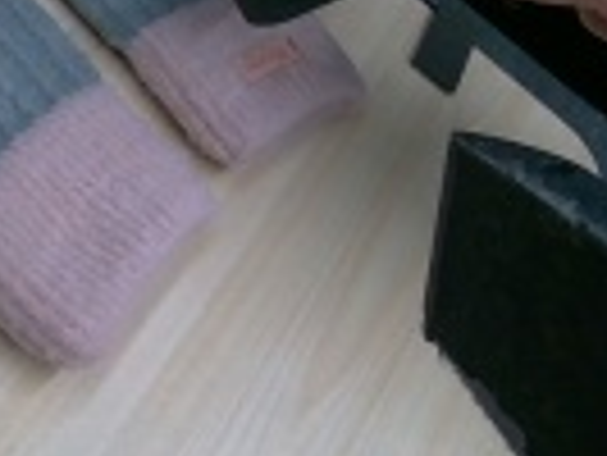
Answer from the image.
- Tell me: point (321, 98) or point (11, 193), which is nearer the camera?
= point (11, 193)
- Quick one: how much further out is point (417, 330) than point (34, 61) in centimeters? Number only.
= 5.9
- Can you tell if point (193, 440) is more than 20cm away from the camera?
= yes
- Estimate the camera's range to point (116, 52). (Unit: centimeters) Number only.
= 31.3
